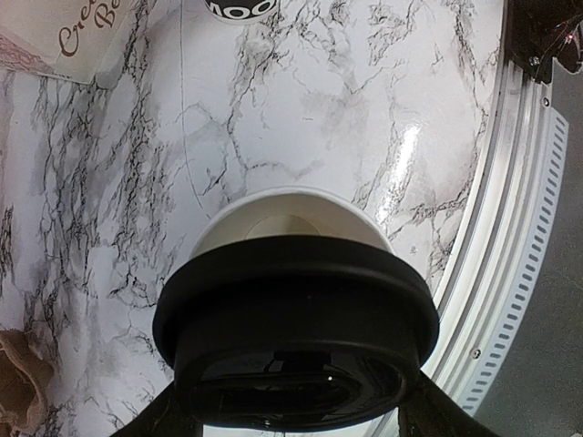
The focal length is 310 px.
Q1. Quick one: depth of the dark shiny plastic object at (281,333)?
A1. 2 in

